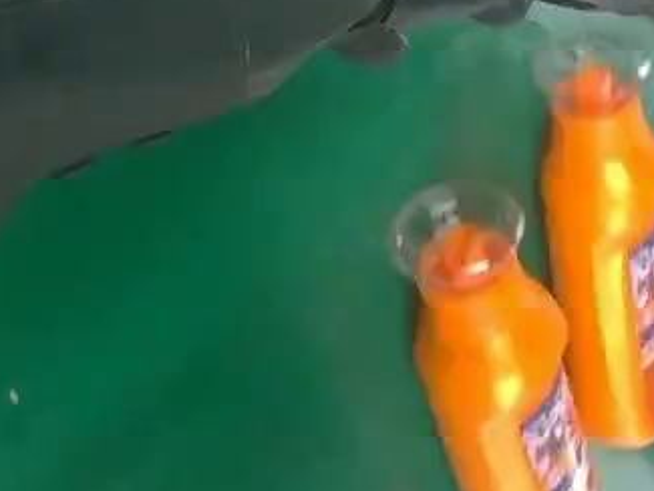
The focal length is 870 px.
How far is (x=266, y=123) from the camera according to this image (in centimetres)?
33.2

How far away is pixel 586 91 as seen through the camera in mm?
433

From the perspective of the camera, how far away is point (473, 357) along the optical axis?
15.64 inches

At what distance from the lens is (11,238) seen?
0.272 m
